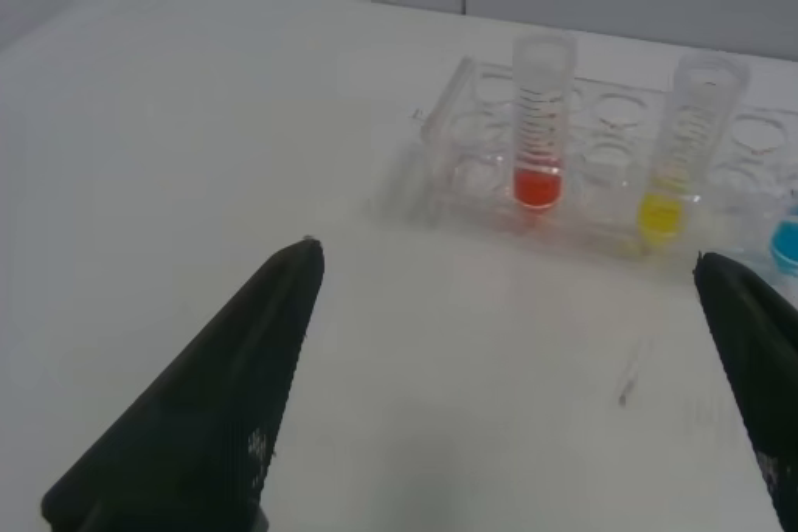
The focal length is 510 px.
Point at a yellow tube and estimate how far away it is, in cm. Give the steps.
Pixel: (680, 155)
Edges: (658, 142), (709, 164)
Size in pixels = sqrt((709 - 658)**2 + (164 - 142)**2) = 56 px
Physical size ~ 2.9 cm
Depth = focal length * physical size / size in pixels = 510 * 2.9 / 56 = 26.4 cm
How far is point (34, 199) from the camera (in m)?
0.371
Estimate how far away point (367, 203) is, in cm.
35.1
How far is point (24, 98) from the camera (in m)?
0.444
